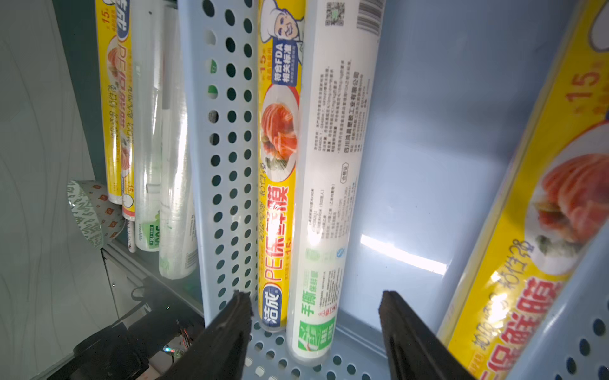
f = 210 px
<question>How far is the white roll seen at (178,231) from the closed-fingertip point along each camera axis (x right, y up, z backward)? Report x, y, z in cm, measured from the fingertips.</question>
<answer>(-16.2, -0.2, -17.1)</answer>
